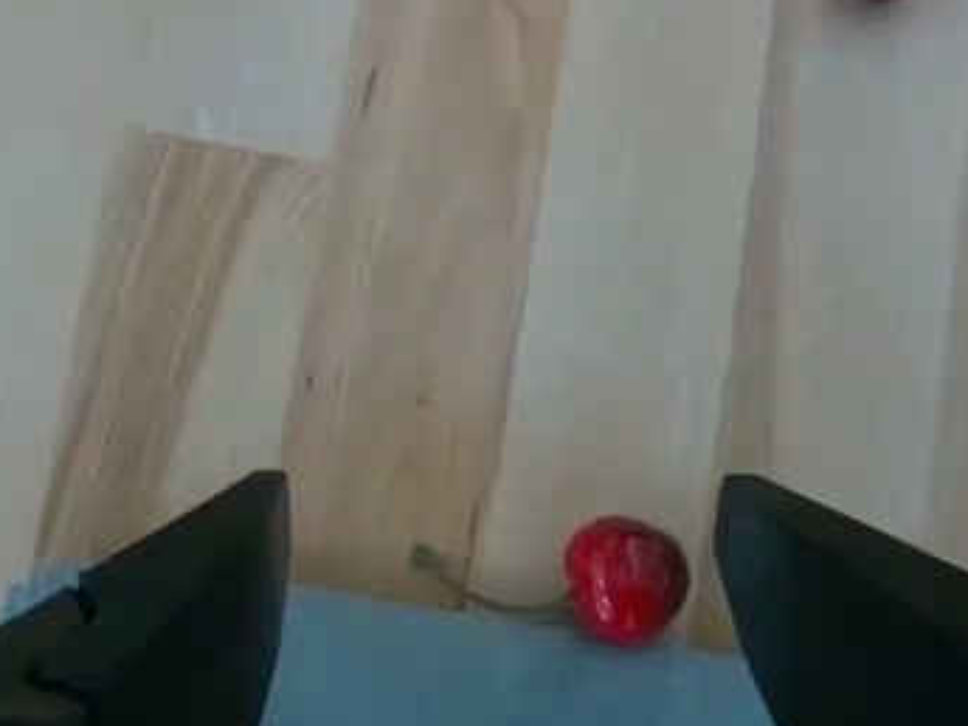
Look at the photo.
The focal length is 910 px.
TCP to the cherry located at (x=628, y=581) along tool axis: 0.049 metres
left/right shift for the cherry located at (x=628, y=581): Right 0.028 metres
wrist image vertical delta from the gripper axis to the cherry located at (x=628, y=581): Down 0.043 metres
